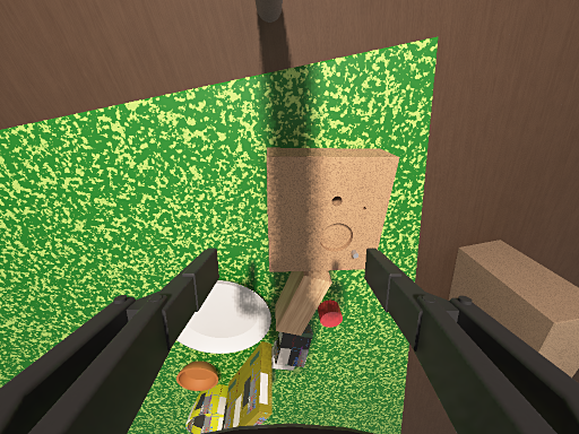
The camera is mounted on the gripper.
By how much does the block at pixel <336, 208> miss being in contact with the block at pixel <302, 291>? 0.007 m
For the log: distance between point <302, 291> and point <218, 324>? 0.199 m
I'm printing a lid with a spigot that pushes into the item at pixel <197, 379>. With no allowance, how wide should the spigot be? 0.076 m
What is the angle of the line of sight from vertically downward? 27°
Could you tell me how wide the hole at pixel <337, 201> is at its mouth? 0.013 m
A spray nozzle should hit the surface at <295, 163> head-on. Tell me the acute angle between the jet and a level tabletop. 89°
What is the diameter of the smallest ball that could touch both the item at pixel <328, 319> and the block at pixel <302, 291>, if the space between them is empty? 0.033 m
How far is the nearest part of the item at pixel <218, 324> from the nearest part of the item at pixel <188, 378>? 0.054 m
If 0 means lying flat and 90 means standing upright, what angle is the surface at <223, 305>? 0°
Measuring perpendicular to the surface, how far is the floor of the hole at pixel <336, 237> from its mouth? 0.008 m
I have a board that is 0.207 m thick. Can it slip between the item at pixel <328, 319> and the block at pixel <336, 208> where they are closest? No
